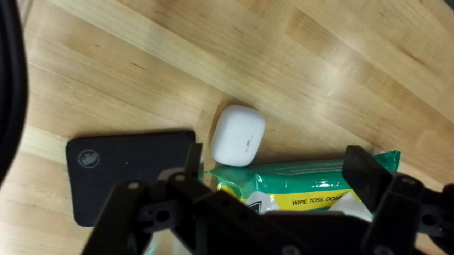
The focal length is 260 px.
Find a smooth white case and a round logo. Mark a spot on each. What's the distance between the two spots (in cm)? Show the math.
Smooth white case: pixel (240, 126), depth ~ 24.9 cm
Round logo: pixel (89, 157), depth ~ 24.2 cm
Gap in the image plane ~ 14.3 cm
Depth gap = 24.9 - 24.2 = 0.7 cm
Total distance = sqrt(gap in the image plane**2 + depth gap**2) = sqrt(14.3**2 + 0.7**2) = 14.3 cm
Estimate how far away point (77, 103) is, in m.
0.236
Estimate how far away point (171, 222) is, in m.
0.115
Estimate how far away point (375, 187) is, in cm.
12.9
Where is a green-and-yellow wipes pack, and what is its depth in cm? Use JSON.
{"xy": [297, 186], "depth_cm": 26.6}
